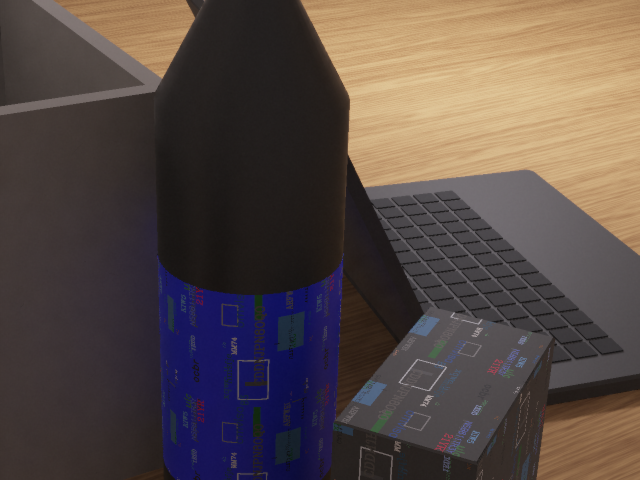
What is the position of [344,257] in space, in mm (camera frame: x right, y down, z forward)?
(17, 12, 859)

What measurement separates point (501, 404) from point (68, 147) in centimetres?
23.8

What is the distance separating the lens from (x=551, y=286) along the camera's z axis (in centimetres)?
87.9

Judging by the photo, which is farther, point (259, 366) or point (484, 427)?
point (259, 366)

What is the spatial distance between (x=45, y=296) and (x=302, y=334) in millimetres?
134

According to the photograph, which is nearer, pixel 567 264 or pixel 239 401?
pixel 239 401

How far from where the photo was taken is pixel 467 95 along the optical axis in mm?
1279

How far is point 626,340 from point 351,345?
179 millimetres

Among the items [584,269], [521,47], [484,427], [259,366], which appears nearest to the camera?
[484,427]

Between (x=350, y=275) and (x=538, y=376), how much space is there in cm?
36.3

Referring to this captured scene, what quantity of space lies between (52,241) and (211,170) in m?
0.11

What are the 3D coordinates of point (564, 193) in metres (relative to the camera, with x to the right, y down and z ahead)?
(0.207, -0.039, 1.061)

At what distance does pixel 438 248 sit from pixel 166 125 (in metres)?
0.42

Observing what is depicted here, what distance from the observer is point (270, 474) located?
1.974 ft

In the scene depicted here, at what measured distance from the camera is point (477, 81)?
1320mm

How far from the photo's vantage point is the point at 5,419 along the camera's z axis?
0.63 meters

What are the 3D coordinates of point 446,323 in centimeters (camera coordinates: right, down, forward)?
(5.6, 3.7, 55.7)

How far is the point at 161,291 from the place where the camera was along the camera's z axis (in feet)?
1.93

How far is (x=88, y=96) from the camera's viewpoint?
592 mm

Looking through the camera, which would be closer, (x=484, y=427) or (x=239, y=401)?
(x=484, y=427)

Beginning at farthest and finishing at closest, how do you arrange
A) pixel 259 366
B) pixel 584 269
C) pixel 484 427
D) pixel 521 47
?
pixel 521 47
pixel 584 269
pixel 259 366
pixel 484 427

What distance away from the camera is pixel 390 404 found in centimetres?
49.7

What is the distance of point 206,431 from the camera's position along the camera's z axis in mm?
594
